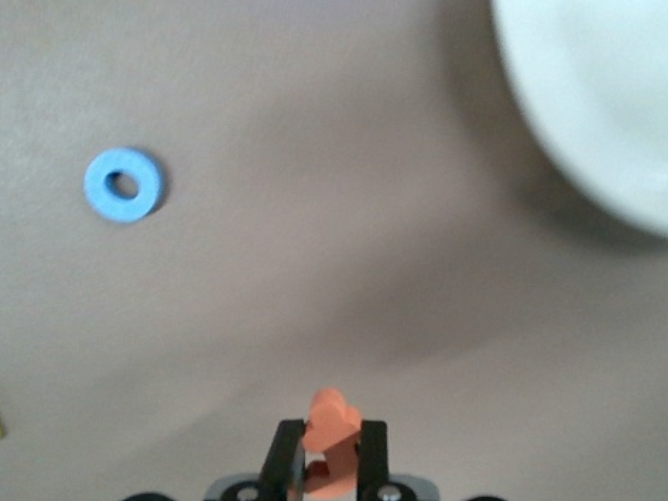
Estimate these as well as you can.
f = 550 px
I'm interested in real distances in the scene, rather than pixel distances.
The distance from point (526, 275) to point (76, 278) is 0.175 metres.
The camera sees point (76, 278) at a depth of 0.210 metres.
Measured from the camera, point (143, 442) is 0.228 metres away.
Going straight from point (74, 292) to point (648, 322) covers 0.235 metres.
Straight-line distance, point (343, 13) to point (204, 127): 0.064 metres.
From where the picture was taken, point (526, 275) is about 0.219 metres away.
